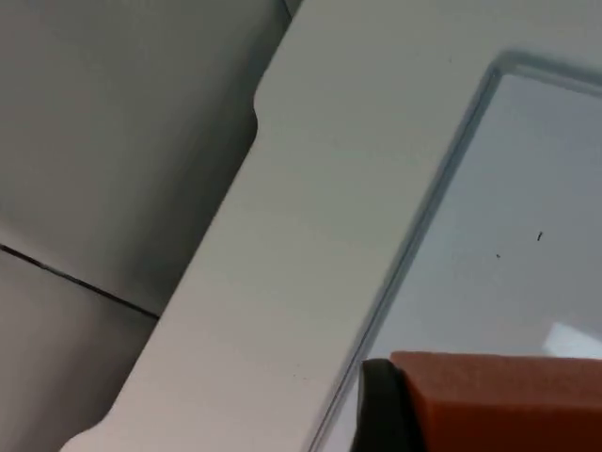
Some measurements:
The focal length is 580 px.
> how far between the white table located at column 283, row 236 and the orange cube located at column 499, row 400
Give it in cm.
49.6
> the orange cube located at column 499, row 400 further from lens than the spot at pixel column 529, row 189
No.
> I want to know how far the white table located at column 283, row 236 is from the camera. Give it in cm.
58.3
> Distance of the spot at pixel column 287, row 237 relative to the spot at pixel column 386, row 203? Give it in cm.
10.4
